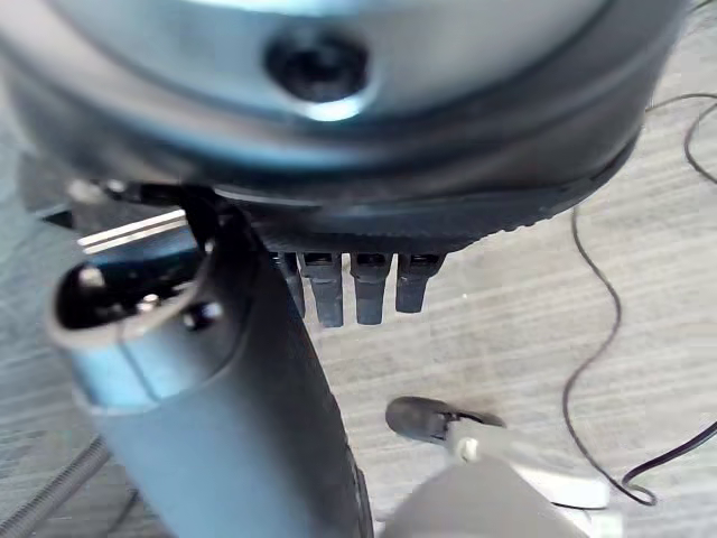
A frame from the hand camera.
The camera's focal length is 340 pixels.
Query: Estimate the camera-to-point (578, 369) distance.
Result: 511 mm
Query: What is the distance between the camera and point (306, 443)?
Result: 69 mm
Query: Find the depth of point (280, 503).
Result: 67 mm
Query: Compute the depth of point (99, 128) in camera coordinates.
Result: 46 mm
